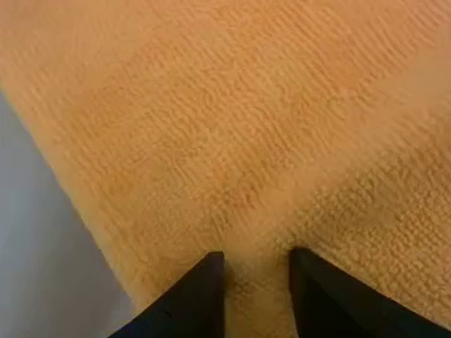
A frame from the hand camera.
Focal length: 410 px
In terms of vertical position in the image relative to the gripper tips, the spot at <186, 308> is further down.
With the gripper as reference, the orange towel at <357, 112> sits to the right.
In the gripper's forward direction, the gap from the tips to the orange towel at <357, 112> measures 1.1 centimeters.
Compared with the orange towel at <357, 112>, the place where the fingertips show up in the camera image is lower.
